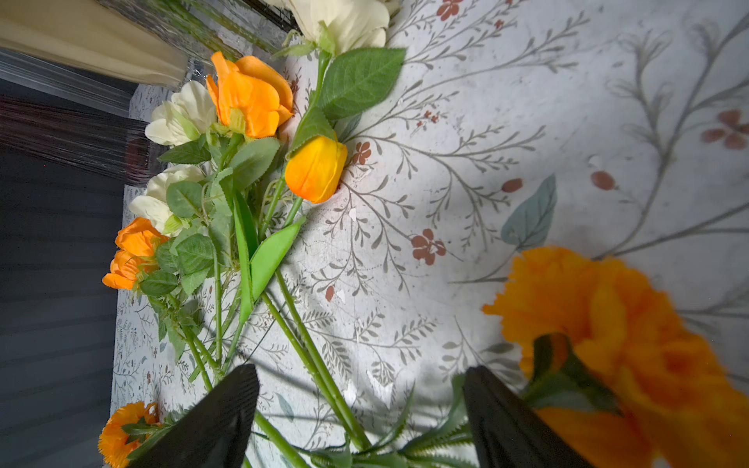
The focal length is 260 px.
Query: hmm, the ruffled orange marigold near [115, 451]... left of my hand or right?
Result: Left.
Query: Measure the gap from the fingertips to the orange bud near [316, 164]. Measure in centimeters.
Result: Approximately 11.9 centimeters.
Query: Determine the axial distance between the fingertips and the ruffled orange marigold near [115, 451]. Measure in centimeters.
Result: Approximately 10.8 centimeters.
